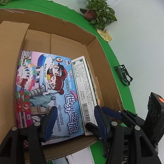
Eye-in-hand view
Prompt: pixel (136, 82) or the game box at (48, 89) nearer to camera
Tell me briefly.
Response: I'd say the game box at (48, 89).

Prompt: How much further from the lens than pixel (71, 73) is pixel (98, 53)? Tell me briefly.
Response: 4 in behind.

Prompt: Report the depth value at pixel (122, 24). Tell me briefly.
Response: Roughly 24 in from the viewpoint.

